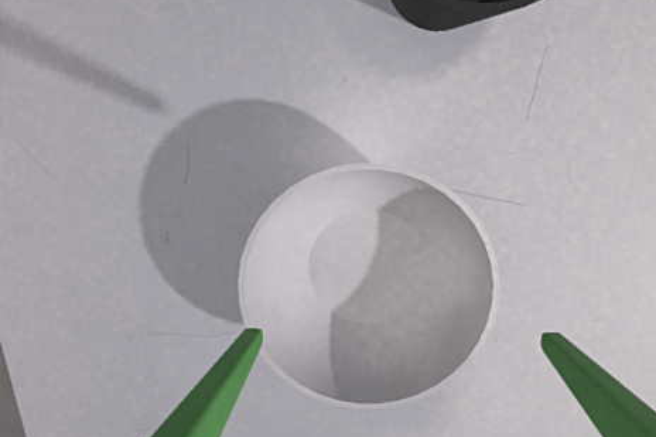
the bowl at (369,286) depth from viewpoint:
23.4cm
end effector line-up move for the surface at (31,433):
Left by 21.6cm, then down by 11.4cm
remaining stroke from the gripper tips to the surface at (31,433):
9.8cm
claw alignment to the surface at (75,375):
Left by 18.4cm, then down by 7.5cm
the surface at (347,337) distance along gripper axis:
8.9cm
